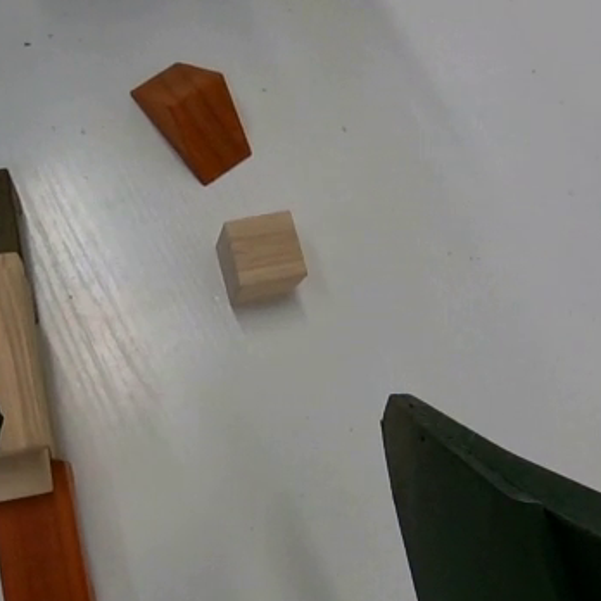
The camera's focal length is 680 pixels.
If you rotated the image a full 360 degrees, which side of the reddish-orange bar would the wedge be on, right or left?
right
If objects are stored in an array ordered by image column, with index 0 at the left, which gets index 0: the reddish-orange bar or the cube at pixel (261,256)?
the reddish-orange bar
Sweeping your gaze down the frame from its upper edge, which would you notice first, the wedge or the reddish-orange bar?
the wedge
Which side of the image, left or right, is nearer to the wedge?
left
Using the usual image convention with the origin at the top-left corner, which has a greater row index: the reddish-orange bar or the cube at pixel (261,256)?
the reddish-orange bar
